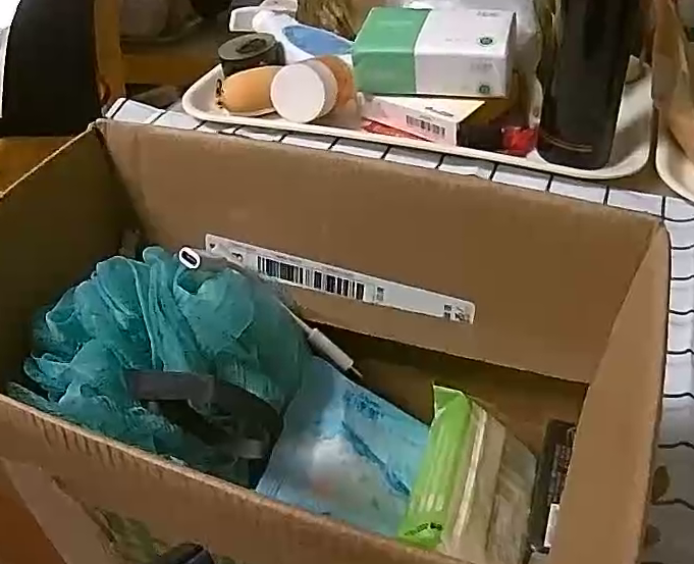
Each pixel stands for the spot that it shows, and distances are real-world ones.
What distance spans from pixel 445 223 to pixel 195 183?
119 mm

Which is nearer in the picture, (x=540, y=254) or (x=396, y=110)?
(x=540, y=254)

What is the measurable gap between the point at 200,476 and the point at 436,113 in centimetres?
51.4

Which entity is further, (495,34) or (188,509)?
(495,34)

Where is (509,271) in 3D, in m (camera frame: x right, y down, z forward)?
(0.064, -0.004, 0.302)

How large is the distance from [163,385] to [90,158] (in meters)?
0.139

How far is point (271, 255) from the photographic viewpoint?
0.346 meters

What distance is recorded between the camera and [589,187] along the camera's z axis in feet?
1.990

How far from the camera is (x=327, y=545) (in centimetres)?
17.2

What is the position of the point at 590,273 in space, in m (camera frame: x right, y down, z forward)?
(0.094, -0.004, 0.289)

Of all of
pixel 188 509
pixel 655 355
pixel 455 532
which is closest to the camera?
pixel 188 509

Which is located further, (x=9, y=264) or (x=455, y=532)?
(x=9, y=264)

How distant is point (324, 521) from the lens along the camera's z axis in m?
0.170

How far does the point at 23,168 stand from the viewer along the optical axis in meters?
0.831

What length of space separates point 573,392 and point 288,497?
13.2 centimetres

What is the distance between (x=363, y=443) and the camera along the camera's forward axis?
0.315m

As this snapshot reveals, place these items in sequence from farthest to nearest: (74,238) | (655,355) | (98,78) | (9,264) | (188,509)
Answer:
1. (98,78)
2. (74,238)
3. (9,264)
4. (655,355)
5. (188,509)

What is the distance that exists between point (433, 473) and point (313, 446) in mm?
51

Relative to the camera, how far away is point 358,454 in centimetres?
30.8

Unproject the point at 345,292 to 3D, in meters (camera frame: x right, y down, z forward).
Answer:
(-0.001, 0.004, 0.337)

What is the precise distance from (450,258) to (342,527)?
0.528ft

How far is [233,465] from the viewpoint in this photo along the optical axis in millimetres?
270

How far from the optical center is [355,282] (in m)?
0.333
